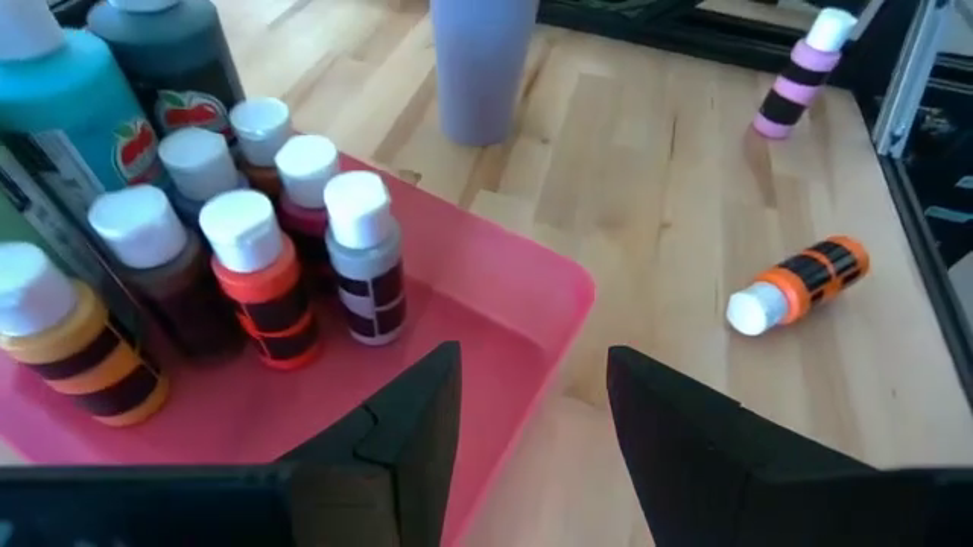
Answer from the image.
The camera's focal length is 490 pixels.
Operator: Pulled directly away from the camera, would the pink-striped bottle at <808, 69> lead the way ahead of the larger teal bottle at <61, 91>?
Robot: Yes.
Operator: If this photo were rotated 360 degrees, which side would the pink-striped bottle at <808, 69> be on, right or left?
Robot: Right.
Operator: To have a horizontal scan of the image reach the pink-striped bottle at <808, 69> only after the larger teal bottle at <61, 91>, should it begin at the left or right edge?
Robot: Left.
